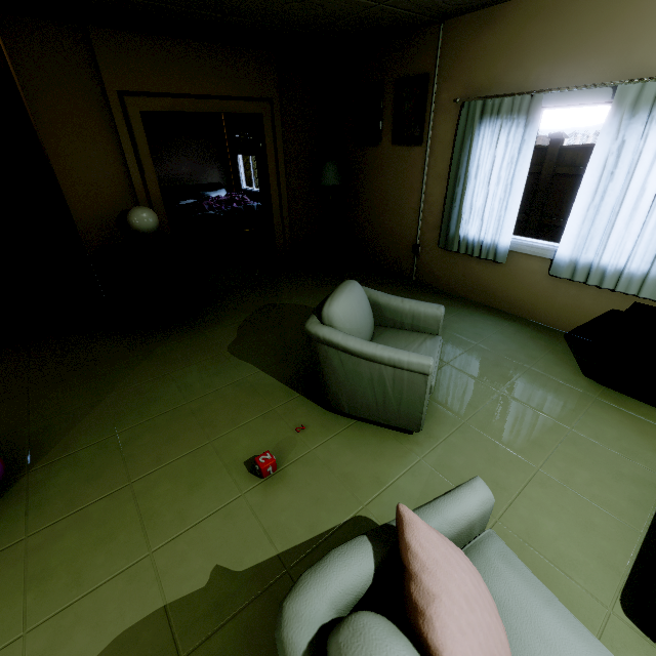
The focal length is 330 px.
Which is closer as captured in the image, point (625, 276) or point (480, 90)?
point (625, 276)

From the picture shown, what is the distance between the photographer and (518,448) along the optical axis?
2152mm

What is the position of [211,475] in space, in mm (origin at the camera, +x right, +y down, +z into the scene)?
(-722, 913, 2035)

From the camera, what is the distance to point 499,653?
0.79m

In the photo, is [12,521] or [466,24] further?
[466,24]

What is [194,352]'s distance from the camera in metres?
3.24

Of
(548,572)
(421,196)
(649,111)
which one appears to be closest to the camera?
(548,572)

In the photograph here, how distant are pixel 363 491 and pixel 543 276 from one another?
114 inches

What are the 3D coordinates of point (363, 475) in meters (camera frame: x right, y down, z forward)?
(0.22, 0.90, 2.01)

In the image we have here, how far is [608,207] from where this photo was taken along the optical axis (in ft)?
9.12

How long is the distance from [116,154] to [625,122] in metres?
4.78

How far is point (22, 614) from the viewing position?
145 centimetres

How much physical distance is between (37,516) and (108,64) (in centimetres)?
401

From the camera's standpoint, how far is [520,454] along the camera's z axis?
2.11 meters

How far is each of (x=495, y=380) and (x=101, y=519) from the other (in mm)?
2880

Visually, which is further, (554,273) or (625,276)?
(554,273)

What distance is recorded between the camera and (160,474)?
2.05 meters

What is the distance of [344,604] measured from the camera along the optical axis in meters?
0.88

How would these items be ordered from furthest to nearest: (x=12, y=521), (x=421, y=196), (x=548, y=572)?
1. (x=421, y=196)
2. (x=12, y=521)
3. (x=548, y=572)

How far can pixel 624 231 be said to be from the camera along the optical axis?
107 inches

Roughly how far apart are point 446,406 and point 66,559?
2440mm

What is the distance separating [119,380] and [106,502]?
4.09 ft

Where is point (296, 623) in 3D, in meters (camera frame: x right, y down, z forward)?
(-0.08, 0.73, 0.81)
